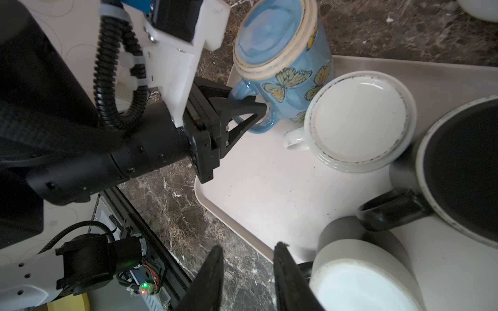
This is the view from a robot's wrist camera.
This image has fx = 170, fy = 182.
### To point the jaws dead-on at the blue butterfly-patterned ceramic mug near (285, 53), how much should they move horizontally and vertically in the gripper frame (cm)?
3.2 right, then 9.2 up

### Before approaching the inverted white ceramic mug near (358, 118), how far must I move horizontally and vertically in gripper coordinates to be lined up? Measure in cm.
9.2 right, then 4.8 up

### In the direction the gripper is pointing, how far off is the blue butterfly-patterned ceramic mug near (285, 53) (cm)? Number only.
10.0

